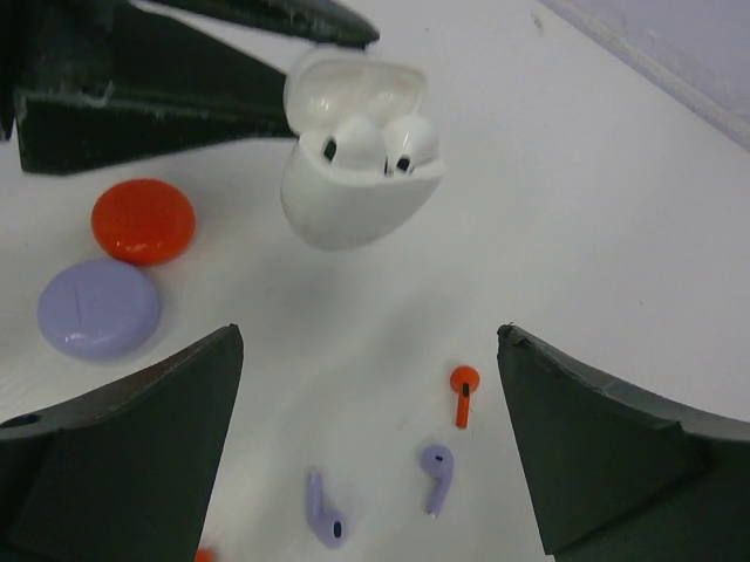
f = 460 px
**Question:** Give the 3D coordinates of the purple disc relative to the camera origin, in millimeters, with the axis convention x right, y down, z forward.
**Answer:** (-124, 14, 203)

